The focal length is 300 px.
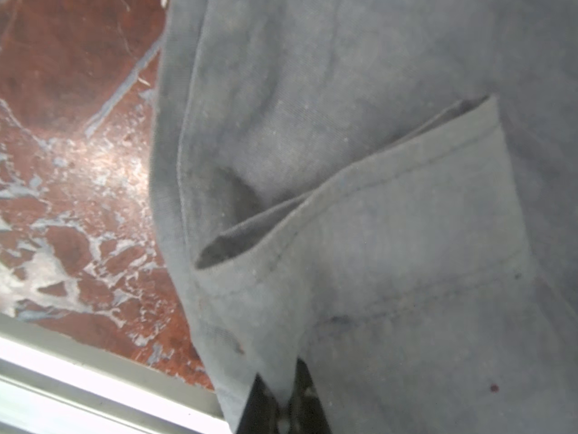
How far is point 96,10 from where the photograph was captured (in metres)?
0.08

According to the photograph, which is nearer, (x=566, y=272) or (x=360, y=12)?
(x=360, y=12)

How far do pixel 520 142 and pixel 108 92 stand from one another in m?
0.13

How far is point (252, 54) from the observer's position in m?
0.09

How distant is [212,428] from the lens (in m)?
0.13

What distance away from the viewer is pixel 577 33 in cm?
8.9

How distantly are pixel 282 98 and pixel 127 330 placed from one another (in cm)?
9.6

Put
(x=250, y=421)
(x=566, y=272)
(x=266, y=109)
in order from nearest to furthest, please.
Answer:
1. (x=250, y=421)
2. (x=266, y=109)
3. (x=566, y=272)

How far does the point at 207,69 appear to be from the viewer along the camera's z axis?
86 millimetres

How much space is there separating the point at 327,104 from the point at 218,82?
0.03 metres

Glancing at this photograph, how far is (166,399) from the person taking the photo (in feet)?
0.41

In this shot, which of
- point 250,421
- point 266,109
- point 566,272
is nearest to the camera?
point 250,421

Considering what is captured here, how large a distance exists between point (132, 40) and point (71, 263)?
73mm

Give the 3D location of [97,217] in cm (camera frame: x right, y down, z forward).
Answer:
(-6.5, 0.0, 10.1)

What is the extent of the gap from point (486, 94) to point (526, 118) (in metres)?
0.01

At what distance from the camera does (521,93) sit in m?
0.09

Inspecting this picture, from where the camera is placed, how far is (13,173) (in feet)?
0.32

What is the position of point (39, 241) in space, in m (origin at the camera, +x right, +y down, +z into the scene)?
(-0.086, 0.008, 0.103)

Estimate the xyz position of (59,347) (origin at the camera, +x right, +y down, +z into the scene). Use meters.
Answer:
(-0.088, 0.046, 0.116)

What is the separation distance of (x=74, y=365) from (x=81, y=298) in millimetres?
29

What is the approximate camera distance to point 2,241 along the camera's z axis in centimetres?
10.3

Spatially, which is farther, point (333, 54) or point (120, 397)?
point (120, 397)

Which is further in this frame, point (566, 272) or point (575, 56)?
point (566, 272)
